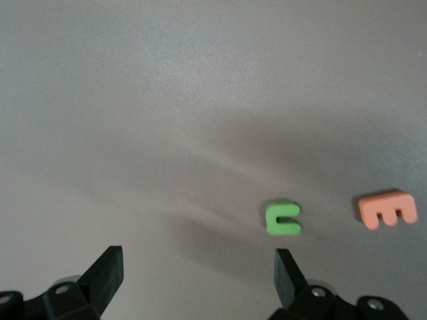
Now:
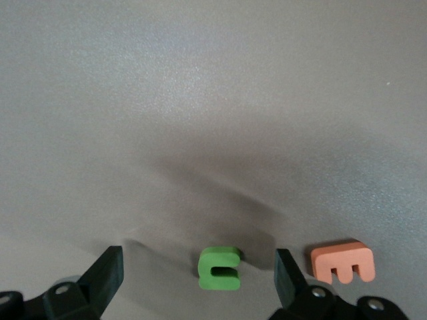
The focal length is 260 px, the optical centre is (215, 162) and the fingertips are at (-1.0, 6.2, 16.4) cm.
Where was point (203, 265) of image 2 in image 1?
[269, 215]
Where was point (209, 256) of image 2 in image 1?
[274, 208]
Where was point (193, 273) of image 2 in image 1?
[262, 223]
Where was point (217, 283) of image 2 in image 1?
[281, 230]
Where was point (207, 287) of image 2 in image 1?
[274, 233]
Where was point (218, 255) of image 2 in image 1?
[281, 207]
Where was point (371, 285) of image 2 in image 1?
[414, 227]
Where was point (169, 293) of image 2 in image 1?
[243, 239]
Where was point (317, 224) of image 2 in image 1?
[362, 178]
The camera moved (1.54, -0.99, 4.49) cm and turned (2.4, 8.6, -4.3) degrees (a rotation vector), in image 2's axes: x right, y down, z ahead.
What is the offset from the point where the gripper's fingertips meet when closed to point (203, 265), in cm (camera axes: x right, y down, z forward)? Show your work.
Match in image 1: (269, 215)
Lens distortion: small
Without the rotation = (269, 215) rotated by (-2.4, -8.6, 4.3) degrees = (225, 228)
Parallax in y = 228 - 265 = -37 px
Pixels from centre = 228 - 162 = 66 px
Depth = (focal length * move down - pixels from centre * move ahead) / parallax = (260 * (-0.99) - 66 * 4.49) / (-37) = (-257.4 - 296.34) / (-37) = -553.74 / (-37) = 15.0 cm
Right of the camera = (x - centre x) * depth / focal length = (203 - 215) * 15.0 / 260 = -0.7 cm
Down from the camera = (y - centre y) * depth / focal length = (265 - 162) * 15.0 / 260 = 5.9 cm
From the fingertips = (right, down, depth) - fingertips = (-0.7, 5.9, 15.0) - (-1.0, 6.2, 16.4) = (0.3, -0.3, -1.4) cm
Is that point where the fingertips would close? yes
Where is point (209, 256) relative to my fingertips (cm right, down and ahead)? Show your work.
Match in image 1: (274, 208)
Lens distortion: small
Without the rotation = (274, 208) rotated by (-2.4, -8.6, 4.3) degrees = (230, 221)
Parallax in y = 221 - 256 = -35 px
Pixels from centre = 221 - 162 = 59 px
Depth = (focal length * move down - pixels from centre * move ahead) / parallax = (260 * (-0.99) - 59 * 4.49) / (-35) = (-257.4 - 264.91) / (-35) = -522.31 / (-35) = 14.9 cm
Right of the camera = (x - centre x) * depth / focal length = (209 - 215) * 14.9 / 260 = -0.3 cm
Down from the camera = (y - centre y) * depth / focal length = (256 - 162) * 14.9 / 260 = 5.4 cm
From the fingertips = (right, down, depth) - fingertips = (-0.3, 5.4, 14.9) - (-1.0, 6.2, 16.4) = (0.7, -0.8, -1.5) cm
Is that point where the fingertips would close? yes
